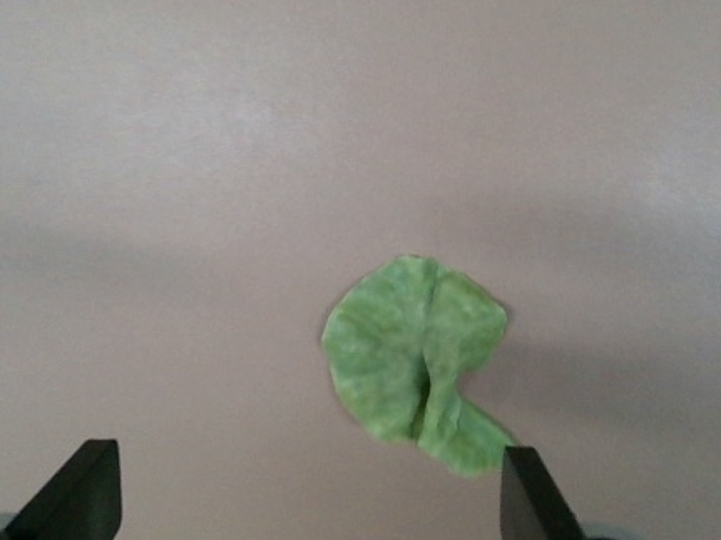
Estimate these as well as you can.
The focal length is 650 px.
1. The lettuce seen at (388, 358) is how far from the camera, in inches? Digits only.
15.2
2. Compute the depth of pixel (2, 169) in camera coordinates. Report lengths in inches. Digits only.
15.2
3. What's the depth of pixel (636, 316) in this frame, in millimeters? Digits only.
378
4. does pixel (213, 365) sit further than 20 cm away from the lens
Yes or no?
yes
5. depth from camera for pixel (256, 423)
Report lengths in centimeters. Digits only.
40.0
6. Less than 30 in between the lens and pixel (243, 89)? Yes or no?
yes
